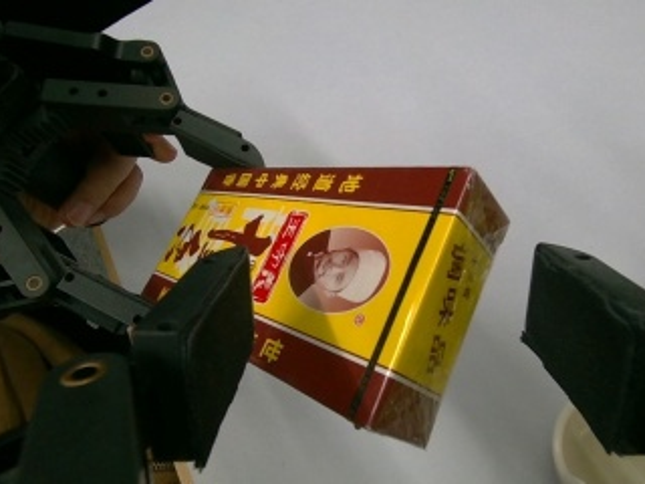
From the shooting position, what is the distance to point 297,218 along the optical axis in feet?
0.429

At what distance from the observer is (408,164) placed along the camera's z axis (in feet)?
0.970

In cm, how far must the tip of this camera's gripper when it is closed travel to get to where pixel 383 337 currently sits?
2.0

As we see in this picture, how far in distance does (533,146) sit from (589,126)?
3.7 cm

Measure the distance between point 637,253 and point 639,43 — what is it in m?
0.160

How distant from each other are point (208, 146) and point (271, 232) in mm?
54

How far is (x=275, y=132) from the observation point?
1.137ft

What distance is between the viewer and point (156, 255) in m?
0.326

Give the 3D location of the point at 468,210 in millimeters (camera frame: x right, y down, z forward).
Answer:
(35, -7, 102)

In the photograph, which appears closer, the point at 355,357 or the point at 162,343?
the point at 162,343

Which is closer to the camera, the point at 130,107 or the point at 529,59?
the point at 130,107

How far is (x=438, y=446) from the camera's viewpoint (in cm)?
21.3

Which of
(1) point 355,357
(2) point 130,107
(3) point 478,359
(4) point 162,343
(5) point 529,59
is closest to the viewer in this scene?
(4) point 162,343

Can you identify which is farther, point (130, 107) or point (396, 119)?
point (396, 119)

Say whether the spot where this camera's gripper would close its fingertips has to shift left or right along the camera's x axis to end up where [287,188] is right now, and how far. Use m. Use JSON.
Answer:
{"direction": "left", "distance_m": 0.028}

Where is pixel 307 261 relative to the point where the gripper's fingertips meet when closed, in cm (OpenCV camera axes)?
(-2.1, -0.3, 0.8)

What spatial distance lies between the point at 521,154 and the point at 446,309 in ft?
0.691

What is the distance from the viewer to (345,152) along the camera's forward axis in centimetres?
31.7

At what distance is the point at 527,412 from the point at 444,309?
145mm

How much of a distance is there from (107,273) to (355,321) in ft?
0.940

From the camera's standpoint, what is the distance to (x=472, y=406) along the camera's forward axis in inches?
8.51

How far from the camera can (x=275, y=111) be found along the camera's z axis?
1.170 ft

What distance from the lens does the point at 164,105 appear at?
0.169 m

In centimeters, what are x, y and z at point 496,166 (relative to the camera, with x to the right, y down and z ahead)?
(11.2, -4.9, 27.4)

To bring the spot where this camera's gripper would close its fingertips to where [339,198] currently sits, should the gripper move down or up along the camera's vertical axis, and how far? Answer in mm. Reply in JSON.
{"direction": "up", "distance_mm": 21}

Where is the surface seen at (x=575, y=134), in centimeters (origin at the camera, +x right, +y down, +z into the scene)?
(16.1, -6.9, 26.7)

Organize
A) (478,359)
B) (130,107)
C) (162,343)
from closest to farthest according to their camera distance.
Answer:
(162,343) < (130,107) < (478,359)
